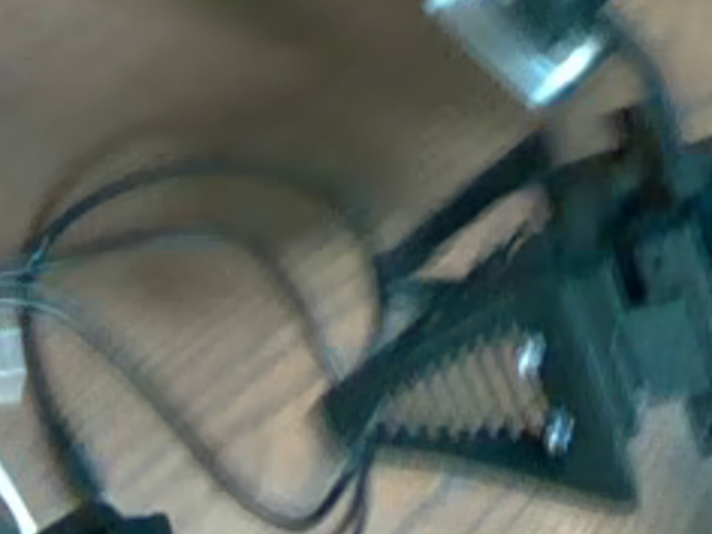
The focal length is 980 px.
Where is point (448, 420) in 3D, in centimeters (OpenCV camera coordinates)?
(2.3, 3.6, 23.5)

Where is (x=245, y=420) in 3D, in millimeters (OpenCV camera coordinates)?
(-37, 54, 361)

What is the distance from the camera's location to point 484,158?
44.7 centimetres

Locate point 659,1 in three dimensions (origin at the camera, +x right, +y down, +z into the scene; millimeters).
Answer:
(176, -155, 544)

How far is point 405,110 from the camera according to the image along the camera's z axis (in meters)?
0.434

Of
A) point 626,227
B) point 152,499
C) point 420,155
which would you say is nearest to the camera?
point 626,227

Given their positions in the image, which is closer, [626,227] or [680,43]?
[626,227]

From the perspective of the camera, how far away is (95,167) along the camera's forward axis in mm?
360

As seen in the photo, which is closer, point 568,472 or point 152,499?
point 568,472

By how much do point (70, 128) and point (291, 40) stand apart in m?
0.101

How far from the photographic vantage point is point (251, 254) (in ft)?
1.245

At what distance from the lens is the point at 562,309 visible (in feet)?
0.678

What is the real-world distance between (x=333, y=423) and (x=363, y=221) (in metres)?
0.172

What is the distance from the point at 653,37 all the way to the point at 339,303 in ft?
0.868

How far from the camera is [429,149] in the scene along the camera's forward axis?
0.434m

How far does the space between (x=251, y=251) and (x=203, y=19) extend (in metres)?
0.096

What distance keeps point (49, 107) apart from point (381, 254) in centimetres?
13.5

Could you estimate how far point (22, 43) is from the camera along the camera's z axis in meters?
0.360

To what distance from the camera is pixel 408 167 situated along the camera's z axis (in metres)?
0.425

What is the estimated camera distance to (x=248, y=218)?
383mm

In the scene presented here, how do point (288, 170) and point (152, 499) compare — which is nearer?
point (152, 499)

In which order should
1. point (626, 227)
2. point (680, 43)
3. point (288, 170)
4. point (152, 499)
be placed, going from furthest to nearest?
point (680, 43)
point (288, 170)
point (152, 499)
point (626, 227)

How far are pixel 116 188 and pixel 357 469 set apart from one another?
0.437ft
